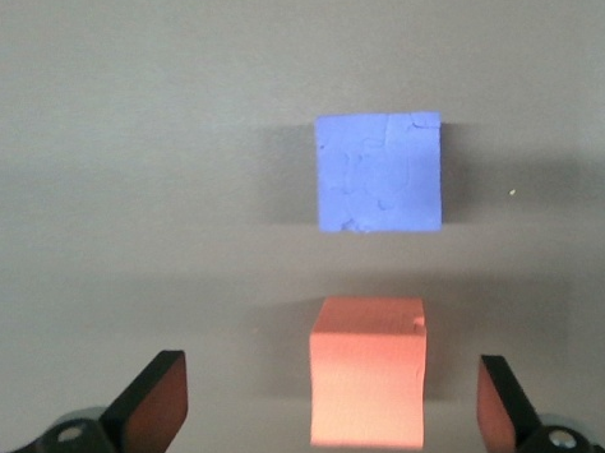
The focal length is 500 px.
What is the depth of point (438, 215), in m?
0.246
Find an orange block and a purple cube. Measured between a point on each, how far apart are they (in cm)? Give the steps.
Orange block: pixel (366, 340), depth ≈ 25.4 cm
Purple cube: pixel (378, 158), depth ≈ 24.4 cm
Gap across the image ≈ 9.2 cm
Depth gap = 25.4 - 24.4 = 1.0 cm
Straight-line distance = √(gap across the image² + depth gap²) = √(9.2² + 1.0²) = 9.3 cm
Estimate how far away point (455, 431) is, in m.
0.318
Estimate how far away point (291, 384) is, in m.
0.321
